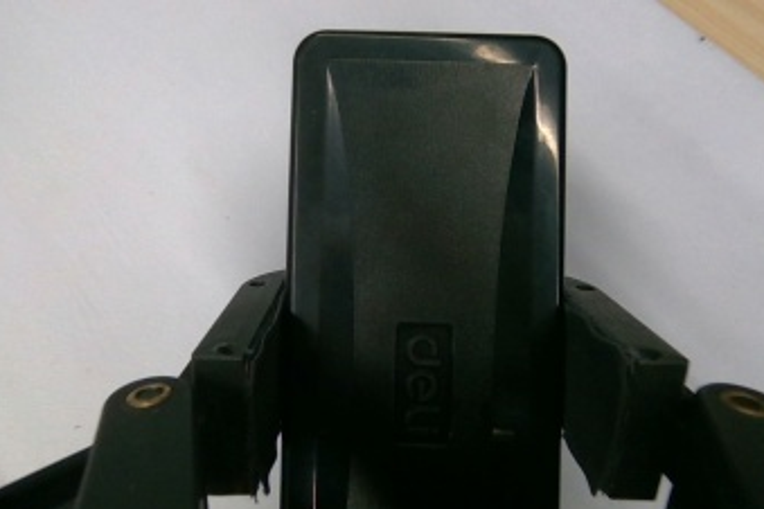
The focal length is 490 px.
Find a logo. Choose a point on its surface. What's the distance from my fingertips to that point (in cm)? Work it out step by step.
Where the fingertips would meet: pixel (403, 298), depth ≈ 11.2 cm
Logo: pixel (422, 341), depth ≈ 7.6 cm
Ahead = object depth - fingertip depth = 7.6 - 11.2 = -3.6 cm
Right of the fingertips ≈ 0.0 cm
Down from the fingertips ≈ 0.5 cm
Total distance = √(ahead² + right² + down²) = √((-3.6)² + 0.0² + 0.5²) = 3.6 cm
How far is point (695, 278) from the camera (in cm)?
13.8
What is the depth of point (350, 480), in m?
0.07
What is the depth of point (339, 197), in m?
0.08
